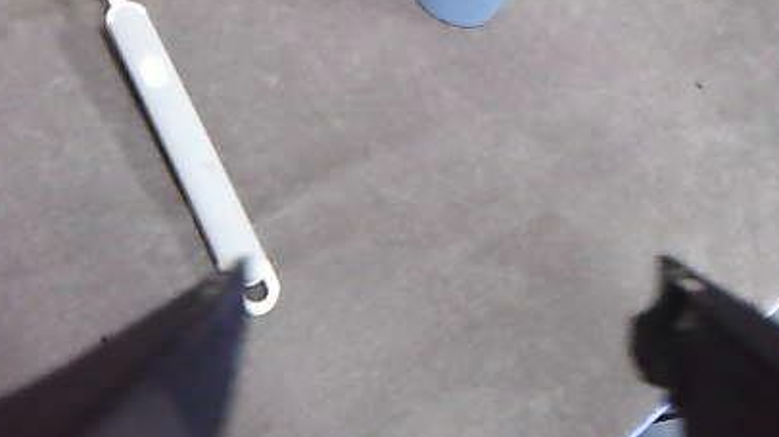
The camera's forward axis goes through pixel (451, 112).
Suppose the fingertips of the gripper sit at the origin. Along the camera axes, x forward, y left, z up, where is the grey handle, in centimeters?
(24.1, 10.0, -1.4)
